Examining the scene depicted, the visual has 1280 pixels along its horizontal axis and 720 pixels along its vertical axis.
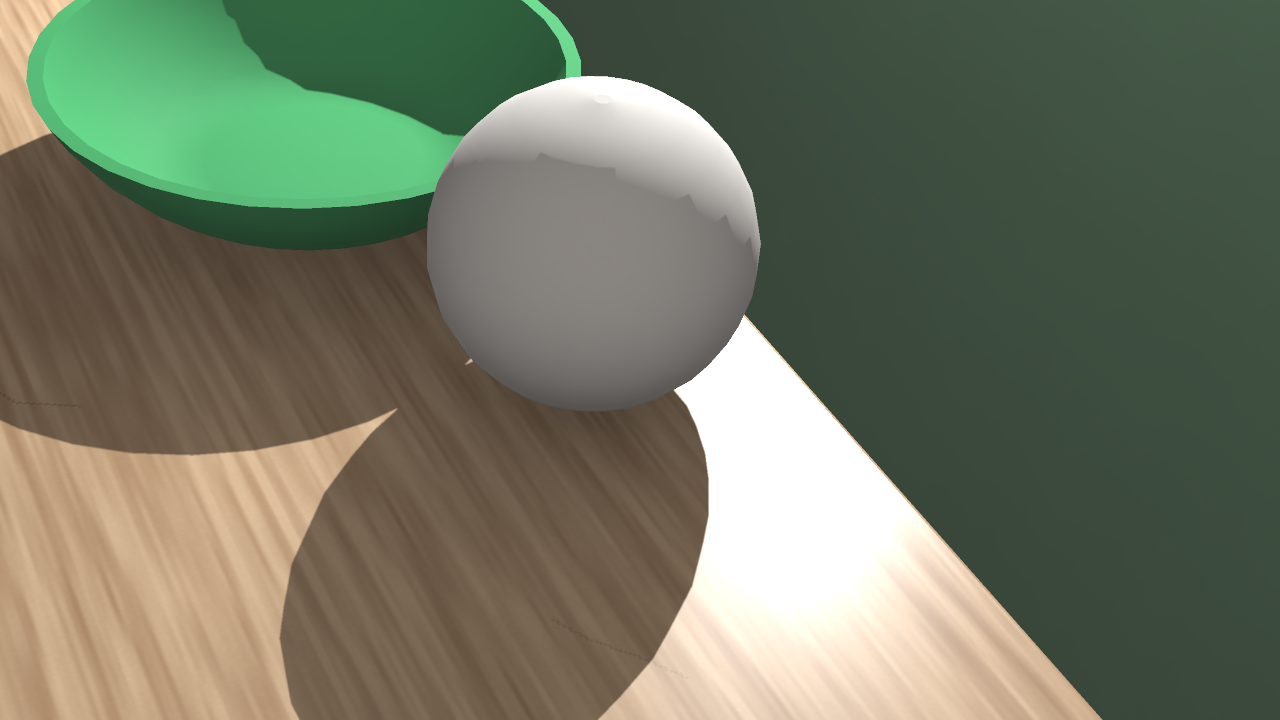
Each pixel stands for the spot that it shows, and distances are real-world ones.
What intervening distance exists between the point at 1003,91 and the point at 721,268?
1.535 ft

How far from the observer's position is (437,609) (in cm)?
28.6

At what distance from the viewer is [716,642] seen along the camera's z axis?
0.933 feet

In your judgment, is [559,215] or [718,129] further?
[718,129]

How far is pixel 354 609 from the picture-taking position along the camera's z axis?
285 mm

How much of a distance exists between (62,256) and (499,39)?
0.333 feet

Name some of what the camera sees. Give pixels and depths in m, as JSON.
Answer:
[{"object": "bowl", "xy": [286, 105], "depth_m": 0.393}]

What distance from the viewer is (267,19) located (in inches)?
15.80

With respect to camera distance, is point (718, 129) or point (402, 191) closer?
point (402, 191)

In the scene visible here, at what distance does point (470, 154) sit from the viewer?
0.990 feet

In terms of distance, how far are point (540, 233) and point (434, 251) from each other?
0.024 m

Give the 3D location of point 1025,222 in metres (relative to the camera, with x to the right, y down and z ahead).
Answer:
(0.155, -0.055, 0.745)

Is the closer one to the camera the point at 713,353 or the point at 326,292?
the point at 713,353

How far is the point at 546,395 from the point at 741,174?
4.9 centimetres

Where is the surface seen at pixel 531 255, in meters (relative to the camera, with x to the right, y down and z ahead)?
(-0.017, -0.016, 0.290)

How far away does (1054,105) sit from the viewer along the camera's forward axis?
0.711 meters

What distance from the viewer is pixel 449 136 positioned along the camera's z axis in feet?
1.271

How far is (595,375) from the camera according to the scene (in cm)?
29.9
